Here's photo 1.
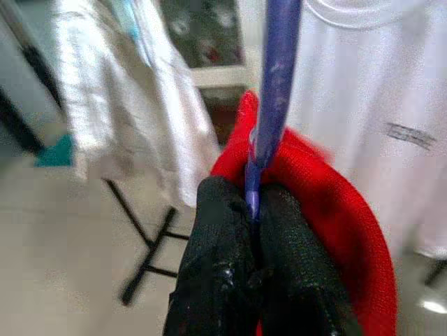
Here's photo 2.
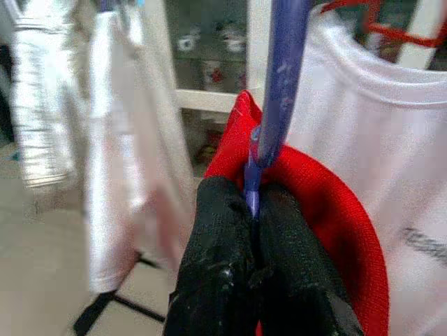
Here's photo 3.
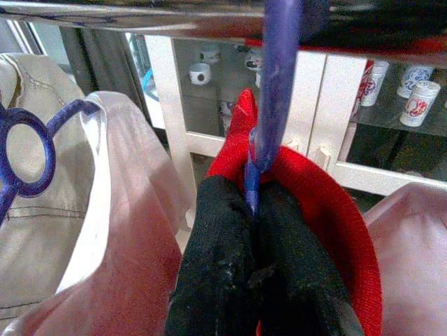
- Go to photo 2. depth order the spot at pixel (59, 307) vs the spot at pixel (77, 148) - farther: the spot at pixel (59, 307)
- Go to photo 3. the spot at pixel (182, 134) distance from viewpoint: 734 mm
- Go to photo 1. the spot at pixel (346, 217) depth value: 77 mm
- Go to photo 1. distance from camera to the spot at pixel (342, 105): 360 mm
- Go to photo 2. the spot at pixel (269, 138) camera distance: 65 mm
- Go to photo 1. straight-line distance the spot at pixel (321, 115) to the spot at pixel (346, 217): 339 mm
